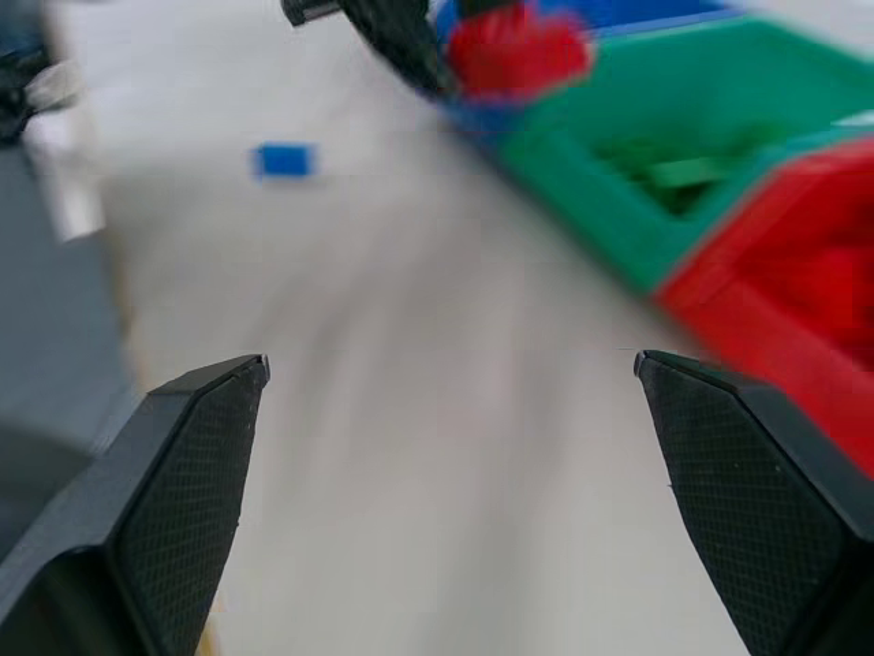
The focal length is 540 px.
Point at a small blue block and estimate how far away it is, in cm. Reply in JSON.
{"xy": [277, 160], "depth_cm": 30.4}
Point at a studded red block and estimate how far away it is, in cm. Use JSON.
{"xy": [774, 294], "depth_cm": 20.5}
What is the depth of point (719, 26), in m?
0.30
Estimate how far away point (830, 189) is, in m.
0.21
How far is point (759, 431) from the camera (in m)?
0.07
